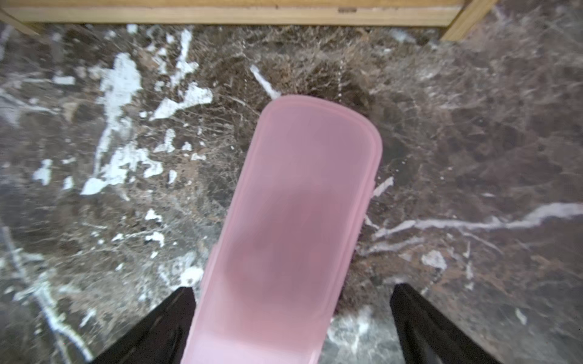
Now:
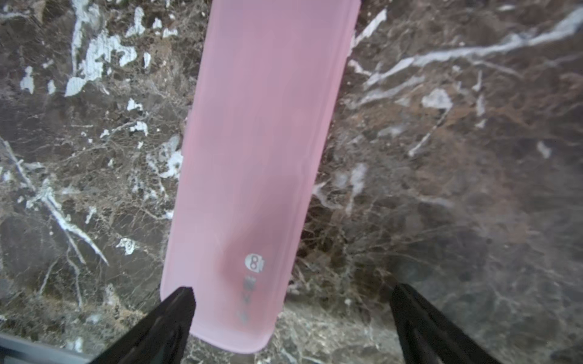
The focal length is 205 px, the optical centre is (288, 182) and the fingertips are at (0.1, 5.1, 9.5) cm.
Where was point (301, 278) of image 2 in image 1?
out of view
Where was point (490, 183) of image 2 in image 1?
[479, 340]
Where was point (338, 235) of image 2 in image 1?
out of view
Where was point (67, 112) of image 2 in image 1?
[81, 209]
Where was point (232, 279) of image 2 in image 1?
out of view
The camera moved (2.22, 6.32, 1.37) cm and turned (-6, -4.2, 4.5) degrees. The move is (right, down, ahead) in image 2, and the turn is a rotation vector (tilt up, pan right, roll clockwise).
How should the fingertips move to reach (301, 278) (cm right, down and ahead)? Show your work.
Same point in image 1: out of view, so can't triangulate
Estimated depth ≈ 12.6 cm
Right of the camera ≈ 0.8 cm
Down from the camera ≈ 5.5 cm
Offset = (right, down, depth) - fingertips = (0.8, 5.5, 12.6) - (0.1, 5.1, 9.5) = (0.7, 0.4, 3.1) cm
Between the fingers? no
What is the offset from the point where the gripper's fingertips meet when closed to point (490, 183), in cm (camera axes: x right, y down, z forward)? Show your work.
Same point in image 1: (479, 340)
Lens distortion: small, but non-square pixels can throw off triangulation
Estimated depth ≈ 10.4 cm
Right of the camera = (x - centre x) × depth / focal length = (490 - 288) × 10.4 / 205 = 10.2 cm
Down from the camera = (y - centre y) × depth / focal length = (183 - 182) × 10.4 / 205 = 0.1 cm
Offset = (right, down, depth) - fingertips = (10.2, 0.1, 10.4) - (0.1, 5.1, 9.5) = (10.1, -5.0, 0.9) cm
Between the fingers? no
